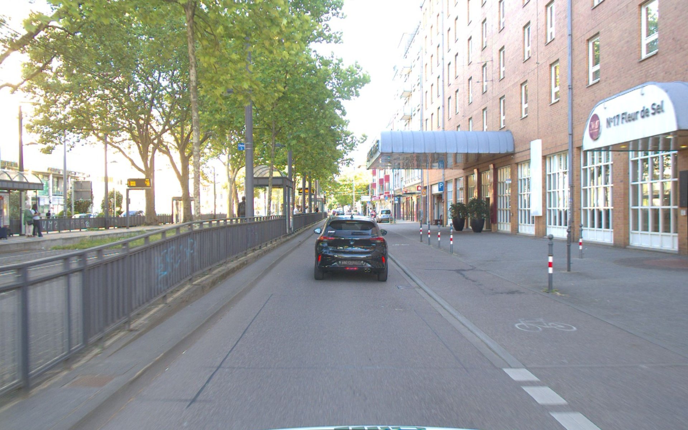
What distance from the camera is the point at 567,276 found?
1285cm

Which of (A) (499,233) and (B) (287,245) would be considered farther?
(A) (499,233)

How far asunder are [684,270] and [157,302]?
11264 mm

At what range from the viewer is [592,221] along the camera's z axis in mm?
23303

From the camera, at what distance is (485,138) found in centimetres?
3206

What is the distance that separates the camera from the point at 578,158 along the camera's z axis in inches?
943

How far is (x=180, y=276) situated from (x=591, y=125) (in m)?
12.6

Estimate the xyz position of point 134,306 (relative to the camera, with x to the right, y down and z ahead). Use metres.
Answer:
(-2.46, 1.03, 6.62)

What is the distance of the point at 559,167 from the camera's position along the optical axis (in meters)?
26.5

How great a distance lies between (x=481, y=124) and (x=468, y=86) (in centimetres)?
483

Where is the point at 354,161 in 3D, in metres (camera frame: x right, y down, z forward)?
(0.33, -3.10, 37.92)

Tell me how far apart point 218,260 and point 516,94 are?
2442 cm

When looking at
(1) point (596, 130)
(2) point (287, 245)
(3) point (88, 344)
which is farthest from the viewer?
(2) point (287, 245)

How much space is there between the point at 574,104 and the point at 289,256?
1358 centimetres

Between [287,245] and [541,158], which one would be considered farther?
[541,158]

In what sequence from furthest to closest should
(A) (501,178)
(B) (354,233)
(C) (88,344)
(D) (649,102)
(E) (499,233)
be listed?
(A) (501,178) → (E) (499,233) → (D) (649,102) → (B) (354,233) → (C) (88,344)

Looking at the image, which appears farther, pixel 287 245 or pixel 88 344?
pixel 287 245

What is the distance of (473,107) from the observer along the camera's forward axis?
135 feet

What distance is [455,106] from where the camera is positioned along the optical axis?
4688 centimetres

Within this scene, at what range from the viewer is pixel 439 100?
53.7 meters

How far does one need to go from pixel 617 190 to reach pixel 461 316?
14490mm

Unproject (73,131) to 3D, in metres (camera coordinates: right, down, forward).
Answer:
(-19.82, -5.49, 41.51)

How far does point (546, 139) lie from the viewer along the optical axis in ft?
89.5
